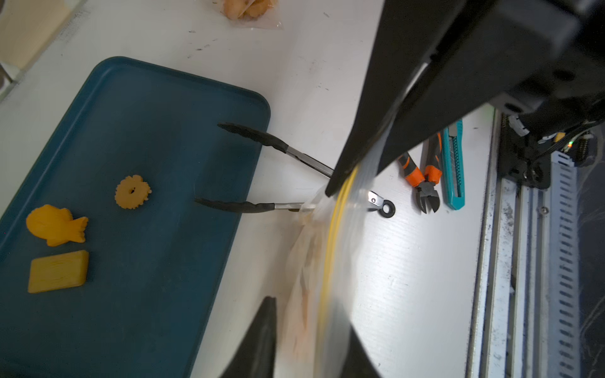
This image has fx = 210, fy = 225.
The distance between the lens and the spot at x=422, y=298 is 265 millimetres.
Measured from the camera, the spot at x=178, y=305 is 244 millimetres away.
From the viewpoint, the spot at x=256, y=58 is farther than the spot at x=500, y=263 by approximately 61 millimetres.
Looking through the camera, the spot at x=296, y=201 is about 287 millimetres away.
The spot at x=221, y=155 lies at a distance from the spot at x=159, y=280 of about 163 millimetres.
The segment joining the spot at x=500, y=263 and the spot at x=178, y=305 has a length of 411 millimetres.
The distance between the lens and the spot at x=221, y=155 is 293 millimetres.
